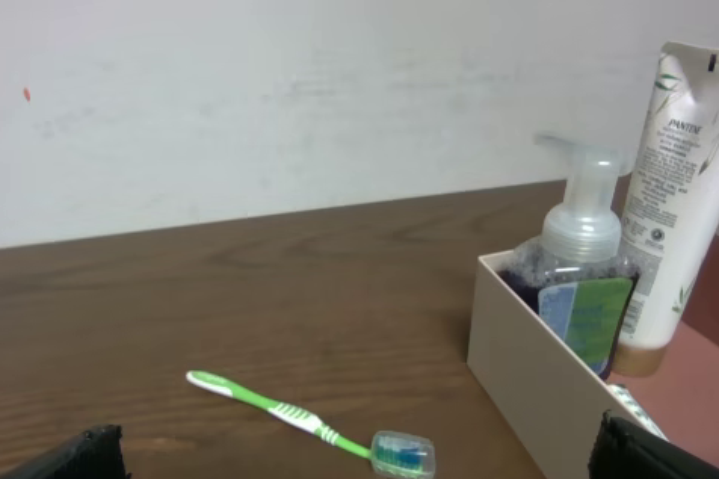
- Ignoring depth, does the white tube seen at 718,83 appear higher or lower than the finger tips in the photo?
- In the photo, the white tube seen at 718,83 appears higher than the finger tips.
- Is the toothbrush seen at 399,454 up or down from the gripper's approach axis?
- In the tool frame, the vertical direction toward the toothbrush seen at 399,454 is down.
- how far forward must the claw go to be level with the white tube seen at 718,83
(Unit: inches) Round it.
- Still 8 inches.
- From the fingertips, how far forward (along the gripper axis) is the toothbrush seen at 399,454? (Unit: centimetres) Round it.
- 13 centimetres forward.
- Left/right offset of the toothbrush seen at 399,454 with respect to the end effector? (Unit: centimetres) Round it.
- Should be 3 centimetres right.
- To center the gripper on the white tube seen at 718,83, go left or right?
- The white tube seen at 718,83? right.
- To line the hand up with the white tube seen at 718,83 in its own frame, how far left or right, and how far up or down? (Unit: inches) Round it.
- Move the gripper 8 inches right and 2 inches up.
